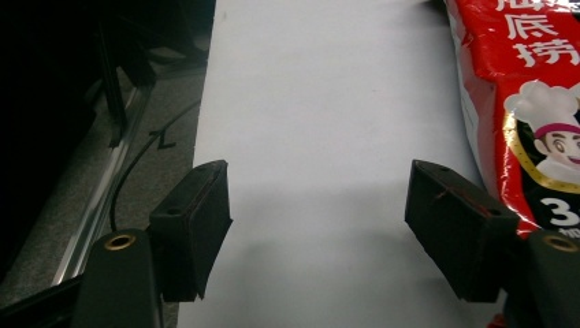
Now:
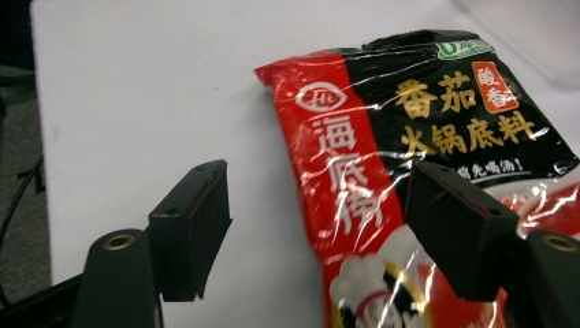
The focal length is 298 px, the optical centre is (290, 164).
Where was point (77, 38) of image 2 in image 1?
out of view
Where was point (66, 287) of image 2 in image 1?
on the gripper
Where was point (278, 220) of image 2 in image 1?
[422, 96]
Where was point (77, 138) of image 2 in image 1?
[241, 22]
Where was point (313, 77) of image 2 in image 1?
out of view
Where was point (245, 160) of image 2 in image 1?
[393, 49]
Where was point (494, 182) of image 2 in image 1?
out of view
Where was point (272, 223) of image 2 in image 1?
[415, 97]
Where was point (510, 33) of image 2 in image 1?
out of view
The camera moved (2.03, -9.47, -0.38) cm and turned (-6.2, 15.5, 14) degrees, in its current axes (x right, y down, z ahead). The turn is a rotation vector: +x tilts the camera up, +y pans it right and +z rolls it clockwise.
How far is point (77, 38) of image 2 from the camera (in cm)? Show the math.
Same point in image 1: out of view, so can't triangulate
Depth by eye ~ 24.5 cm
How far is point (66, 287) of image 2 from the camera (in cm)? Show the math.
Same point in image 1: it moves with the camera, so can't triangulate
Depth by eye ~ 6.1 cm
